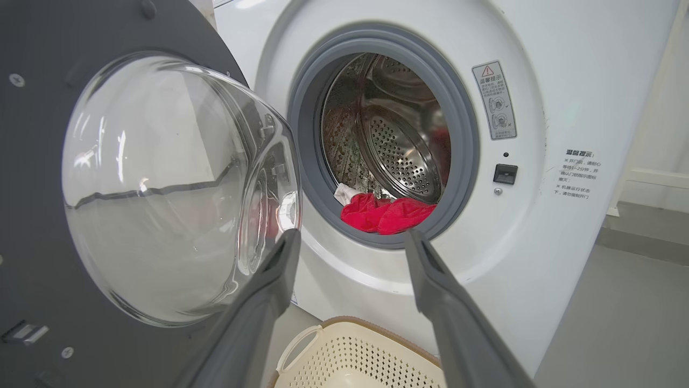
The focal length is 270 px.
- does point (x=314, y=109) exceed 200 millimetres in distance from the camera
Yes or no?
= yes
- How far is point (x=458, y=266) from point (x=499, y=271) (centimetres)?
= 5.5
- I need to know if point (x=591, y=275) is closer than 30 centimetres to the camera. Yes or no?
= no
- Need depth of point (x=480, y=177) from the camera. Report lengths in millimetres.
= 300
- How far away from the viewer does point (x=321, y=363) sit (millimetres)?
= 475
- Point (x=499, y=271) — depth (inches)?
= 12.1
